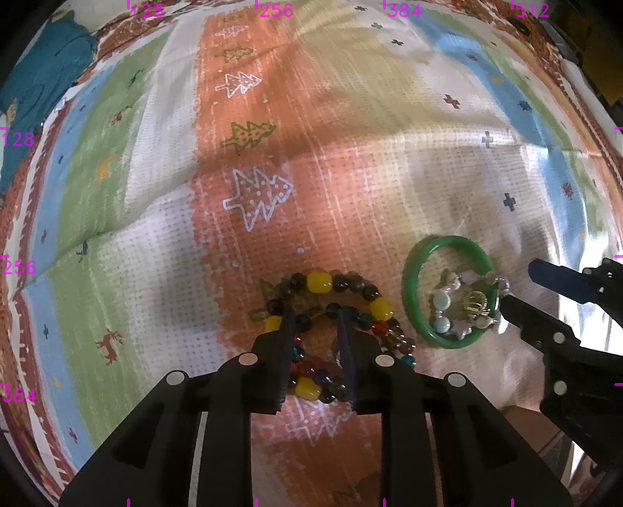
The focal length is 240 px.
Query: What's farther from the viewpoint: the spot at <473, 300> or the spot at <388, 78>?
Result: The spot at <388, 78> is further.
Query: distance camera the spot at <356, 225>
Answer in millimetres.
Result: The camera is 144 mm from the spot at <356, 225>.
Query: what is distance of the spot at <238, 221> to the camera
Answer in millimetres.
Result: Its depth is about 137 mm.
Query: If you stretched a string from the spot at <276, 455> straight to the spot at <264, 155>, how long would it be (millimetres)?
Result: Estimated: 187 mm.
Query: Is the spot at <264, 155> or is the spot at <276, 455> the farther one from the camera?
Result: the spot at <264, 155>
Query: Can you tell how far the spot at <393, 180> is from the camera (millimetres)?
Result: It's roughly 146 mm from the lens.
